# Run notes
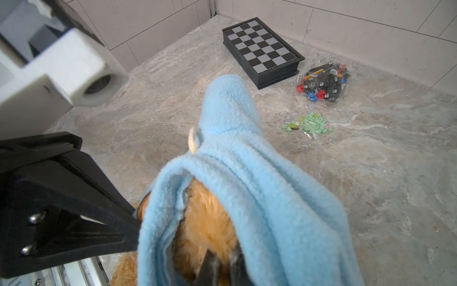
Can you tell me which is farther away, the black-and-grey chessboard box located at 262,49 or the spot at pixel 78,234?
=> the black-and-grey chessboard box located at 262,49
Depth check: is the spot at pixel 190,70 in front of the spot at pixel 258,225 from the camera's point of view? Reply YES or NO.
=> NO
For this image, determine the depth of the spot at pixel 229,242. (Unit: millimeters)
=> 74 millimeters
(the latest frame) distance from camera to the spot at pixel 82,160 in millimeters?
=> 121 millimeters
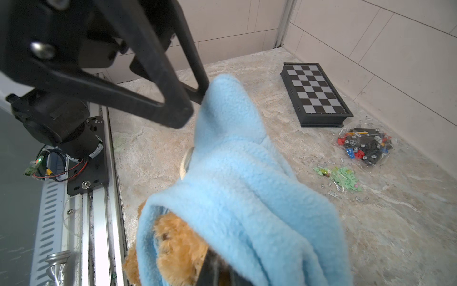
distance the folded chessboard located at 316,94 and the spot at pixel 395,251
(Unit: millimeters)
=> 374 millimeters
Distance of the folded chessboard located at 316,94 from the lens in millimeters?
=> 469 millimeters
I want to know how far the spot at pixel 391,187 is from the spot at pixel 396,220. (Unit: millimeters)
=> 76 millimeters
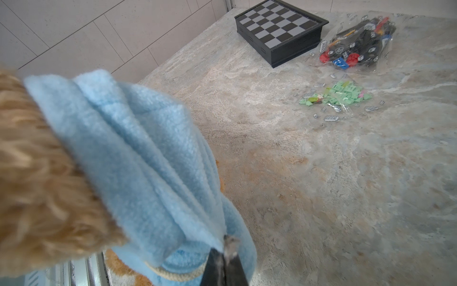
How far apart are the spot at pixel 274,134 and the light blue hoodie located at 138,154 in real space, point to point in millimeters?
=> 248 millimeters
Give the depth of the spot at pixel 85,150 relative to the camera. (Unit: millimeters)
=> 62 millimeters
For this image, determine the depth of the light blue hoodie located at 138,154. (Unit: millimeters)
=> 71 millimeters
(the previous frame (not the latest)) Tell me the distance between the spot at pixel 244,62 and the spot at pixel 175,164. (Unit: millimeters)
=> 475 millimeters
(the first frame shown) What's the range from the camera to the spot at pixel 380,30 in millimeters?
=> 389 millimeters
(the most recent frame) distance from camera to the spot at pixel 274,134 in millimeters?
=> 280 millimeters
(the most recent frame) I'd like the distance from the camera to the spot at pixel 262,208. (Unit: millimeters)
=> 224 millimeters
